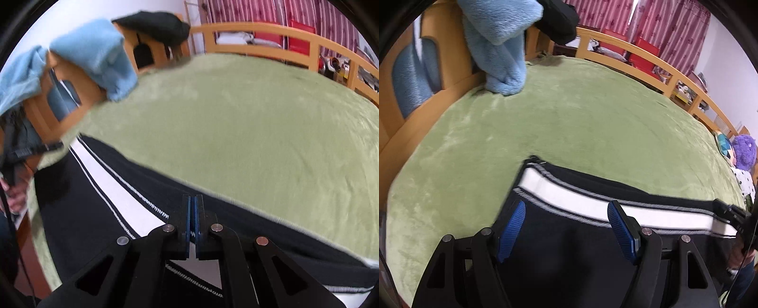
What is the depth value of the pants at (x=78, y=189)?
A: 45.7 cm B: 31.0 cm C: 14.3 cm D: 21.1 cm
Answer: D
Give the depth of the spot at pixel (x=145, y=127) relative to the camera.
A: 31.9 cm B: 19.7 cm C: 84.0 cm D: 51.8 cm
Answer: A
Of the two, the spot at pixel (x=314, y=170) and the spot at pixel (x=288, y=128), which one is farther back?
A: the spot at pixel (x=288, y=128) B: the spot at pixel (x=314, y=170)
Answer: A
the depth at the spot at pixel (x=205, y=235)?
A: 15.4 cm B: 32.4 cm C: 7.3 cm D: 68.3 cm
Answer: C
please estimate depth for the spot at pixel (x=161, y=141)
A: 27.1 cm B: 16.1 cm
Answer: A
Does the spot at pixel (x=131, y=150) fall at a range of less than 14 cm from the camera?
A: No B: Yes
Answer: A
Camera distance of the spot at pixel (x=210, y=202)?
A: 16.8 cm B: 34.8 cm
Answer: A
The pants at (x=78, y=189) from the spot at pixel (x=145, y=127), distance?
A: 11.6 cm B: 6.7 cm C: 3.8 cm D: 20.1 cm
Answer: D
